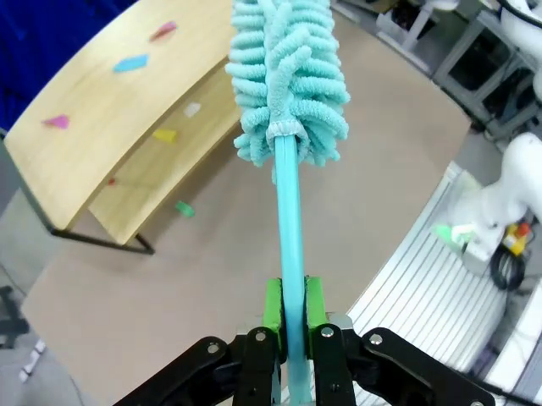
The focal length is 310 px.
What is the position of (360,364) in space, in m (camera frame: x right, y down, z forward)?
(0.032, 0.059, 0.102)

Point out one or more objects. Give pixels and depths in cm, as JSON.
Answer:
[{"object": "duster", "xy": [288, 76], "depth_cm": 12.6}]

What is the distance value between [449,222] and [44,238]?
2013 mm

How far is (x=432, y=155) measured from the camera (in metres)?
0.708

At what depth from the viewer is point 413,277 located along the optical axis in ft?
2.600

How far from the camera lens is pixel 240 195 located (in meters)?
0.661

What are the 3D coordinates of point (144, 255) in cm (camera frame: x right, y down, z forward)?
(-28.3, 10.2, 62.6)

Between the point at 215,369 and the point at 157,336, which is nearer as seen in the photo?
the point at 215,369

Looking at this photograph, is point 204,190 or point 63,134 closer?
point 63,134

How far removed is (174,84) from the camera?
33.1cm

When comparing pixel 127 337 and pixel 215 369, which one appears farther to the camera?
pixel 127 337

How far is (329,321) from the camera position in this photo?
12.2 centimetres

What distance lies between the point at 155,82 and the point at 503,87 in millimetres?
2295

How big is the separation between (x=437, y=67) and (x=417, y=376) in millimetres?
2452

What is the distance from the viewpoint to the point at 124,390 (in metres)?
0.557

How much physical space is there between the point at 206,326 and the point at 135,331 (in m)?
0.162

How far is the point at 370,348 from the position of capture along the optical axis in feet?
0.331

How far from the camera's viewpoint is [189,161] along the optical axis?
0.503 metres
